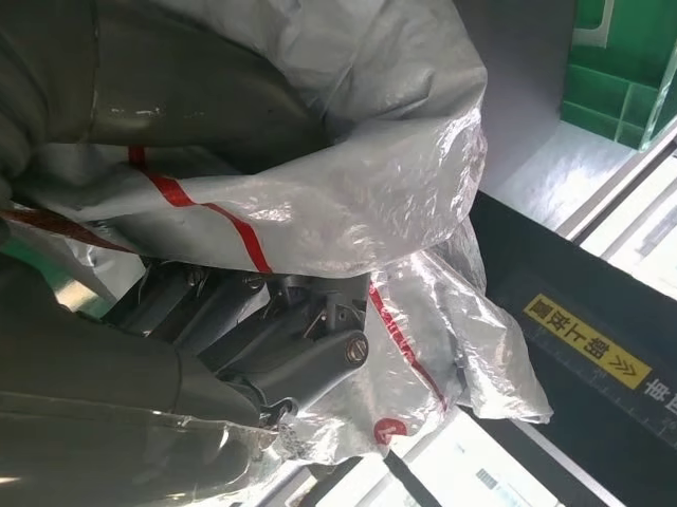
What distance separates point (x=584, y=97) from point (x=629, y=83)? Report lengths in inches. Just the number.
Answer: 1.7
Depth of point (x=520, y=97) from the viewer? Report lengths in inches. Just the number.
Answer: 16.7
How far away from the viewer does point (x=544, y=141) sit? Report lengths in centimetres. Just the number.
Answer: 50.9
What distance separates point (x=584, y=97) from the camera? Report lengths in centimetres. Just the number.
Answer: 46.8
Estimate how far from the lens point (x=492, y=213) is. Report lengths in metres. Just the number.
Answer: 0.421
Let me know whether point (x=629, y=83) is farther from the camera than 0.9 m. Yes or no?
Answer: No.
